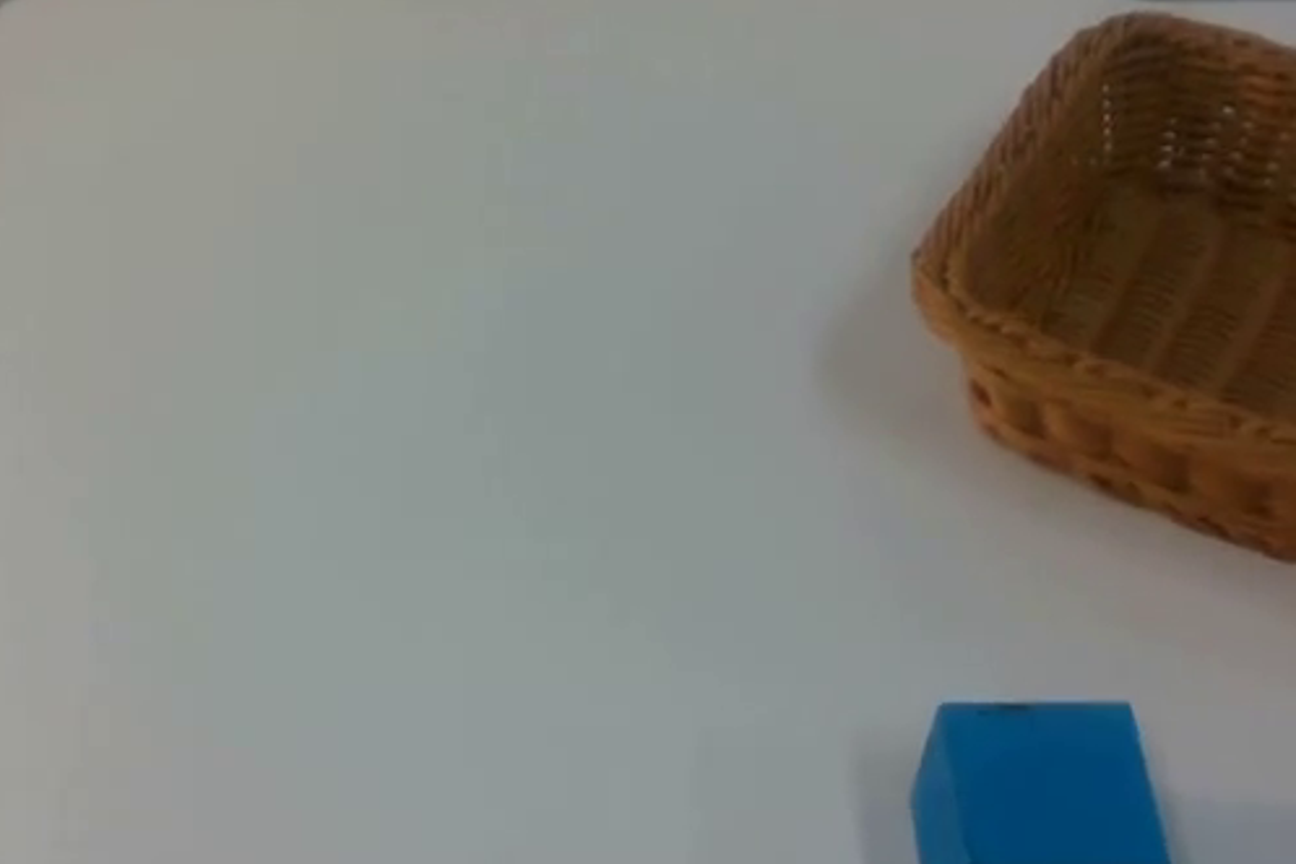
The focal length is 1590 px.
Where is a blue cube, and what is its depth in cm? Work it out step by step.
Location: (1037, 823)
Endpoints: (914, 827), (1164, 827)
Apparent size = 1164 - 914 = 250 px
Actual size ~ 6.6 cm
Distance = focal length * actual size / apparent size = 1590 * 6.6 / 250 = 42.0 cm
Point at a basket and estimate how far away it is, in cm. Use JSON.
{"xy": [1115, 415], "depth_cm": 47.2}
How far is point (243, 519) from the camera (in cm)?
54.4
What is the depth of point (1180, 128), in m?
0.59
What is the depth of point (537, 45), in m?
0.70
